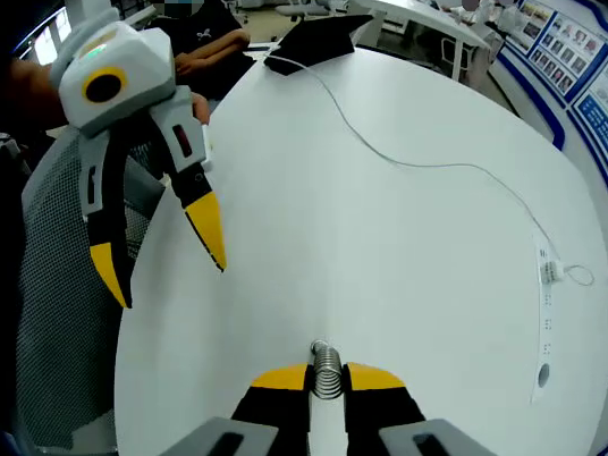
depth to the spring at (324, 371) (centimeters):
10
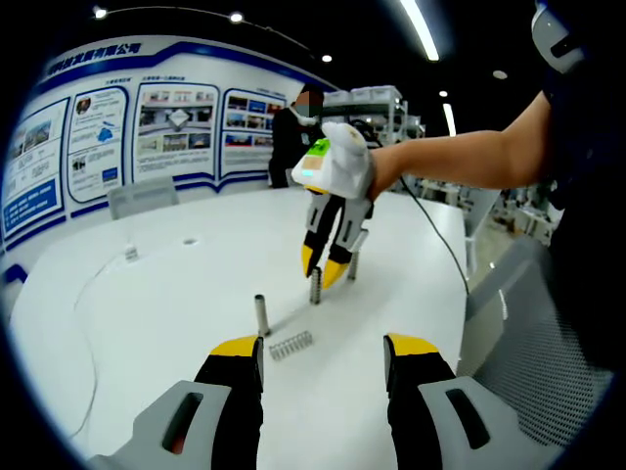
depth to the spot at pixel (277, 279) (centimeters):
35
